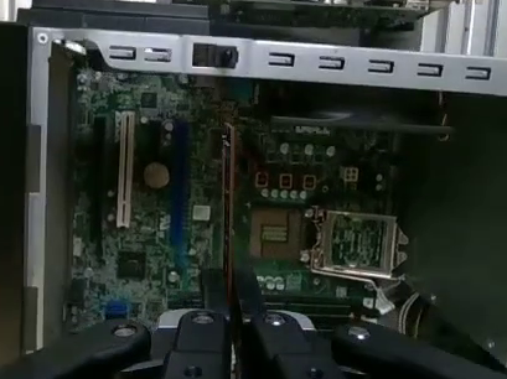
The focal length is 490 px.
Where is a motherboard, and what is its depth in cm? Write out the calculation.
Position in the image: (196, 180)
Opposite edges: (75, 199), (392, 211)
Size in pixels = sqrt((392 - 75)^2 + (211 - 199)^2) = 317 px
Actual size ≈ 24.7 cm
Depth = focal length * actual size / size in pixels = 490 * 24.7 / 317 = 38.2 cm
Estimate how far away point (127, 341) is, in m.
0.106
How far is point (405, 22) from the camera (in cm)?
32.9
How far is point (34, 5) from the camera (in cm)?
23.9
